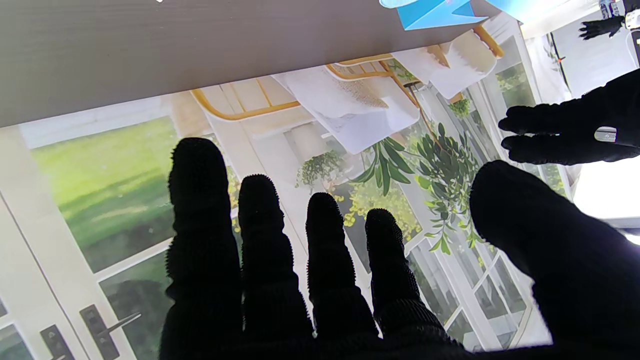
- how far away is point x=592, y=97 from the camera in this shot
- Around 11 in.
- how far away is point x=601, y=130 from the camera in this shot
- Around 10 in.
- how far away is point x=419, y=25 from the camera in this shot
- Around 16 in.
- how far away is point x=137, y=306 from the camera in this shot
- Around 14 in.
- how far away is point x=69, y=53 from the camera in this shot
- Around 10 in.
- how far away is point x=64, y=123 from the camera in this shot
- Around 14 in.
